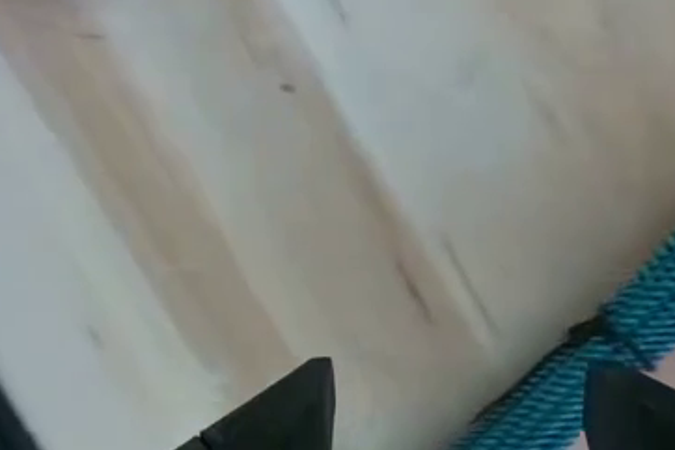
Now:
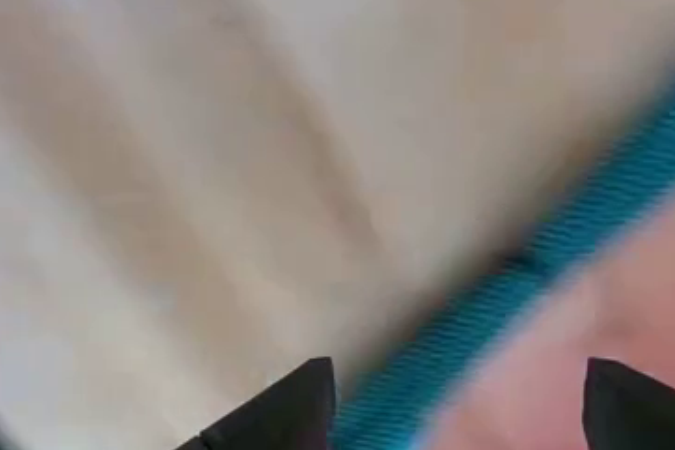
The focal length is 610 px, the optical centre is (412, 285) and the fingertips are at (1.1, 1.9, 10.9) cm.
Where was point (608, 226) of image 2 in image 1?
out of view
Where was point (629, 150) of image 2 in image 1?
out of view
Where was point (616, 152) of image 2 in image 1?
out of view
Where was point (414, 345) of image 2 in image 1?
[477, 426]
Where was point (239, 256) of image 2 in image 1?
[303, 332]
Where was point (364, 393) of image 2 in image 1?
out of view
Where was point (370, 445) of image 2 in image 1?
out of view
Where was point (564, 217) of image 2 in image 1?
[648, 279]
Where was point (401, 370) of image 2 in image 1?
out of view
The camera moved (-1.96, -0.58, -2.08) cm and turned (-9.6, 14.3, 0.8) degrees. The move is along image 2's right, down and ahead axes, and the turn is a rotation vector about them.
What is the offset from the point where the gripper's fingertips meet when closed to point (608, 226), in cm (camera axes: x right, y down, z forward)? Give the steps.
Match in image 1: out of view, so can't triangulate
Estimated depth ≈ 14.3 cm
Right of the camera = (x − centre x) × depth ÷ focal length = (608 − 412) × 14.3 ÷ 610 = 4.6 cm
Down from the camera = (y − centre y) × depth ÷ focal length = (226 − 285) × 14.3 ÷ 610 = -1.4 cm
Offset = (right, down, depth) − fingertips = (4.6, -1.4, 14.3) − (1.1, 1.9, 10.9) = (3.5, -3.3, 3.4) cm
Would closing now pinch that exact spot? no
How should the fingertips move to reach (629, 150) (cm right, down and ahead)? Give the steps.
Match in image 1: out of view, so can't triangulate
Estimated depth ≈ 13.7 cm
Right of the camera = (x − centre x) × depth ÷ focal length = (629 − 412) × 13.7 ÷ 610 = 4.9 cm
Down from the camera = (y − centre y) × depth ÷ focal length = (150 − 285) × 13.7 ÷ 610 = -3.0 cm
Offset = (right, down, depth) − fingertips = (4.9, -3.0, 13.7) − (1.1, 1.9, 10.9) = (3.8, -4.9, 2.8) cm
Would closing now pinch that exact spot? no
